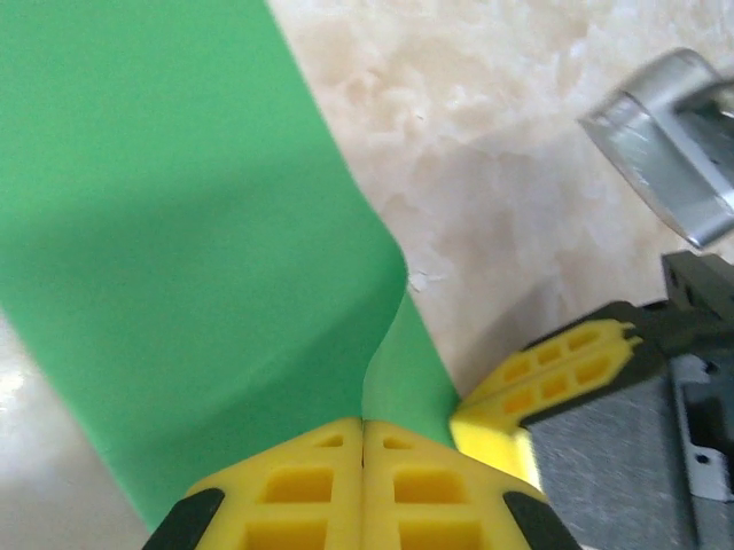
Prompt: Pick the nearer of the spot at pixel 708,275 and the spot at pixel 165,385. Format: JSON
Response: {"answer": "spot at pixel 165,385"}

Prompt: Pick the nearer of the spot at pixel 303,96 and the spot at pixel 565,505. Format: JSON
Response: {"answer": "spot at pixel 565,505"}

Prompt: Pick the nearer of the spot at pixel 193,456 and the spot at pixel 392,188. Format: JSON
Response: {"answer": "spot at pixel 193,456"}

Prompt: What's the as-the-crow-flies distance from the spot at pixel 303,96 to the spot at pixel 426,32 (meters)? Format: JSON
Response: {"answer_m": 0.063}

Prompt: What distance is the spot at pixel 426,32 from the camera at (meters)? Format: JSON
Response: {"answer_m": 0.169}

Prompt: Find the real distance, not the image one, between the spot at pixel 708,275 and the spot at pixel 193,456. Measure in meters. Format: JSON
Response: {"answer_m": 0.156}

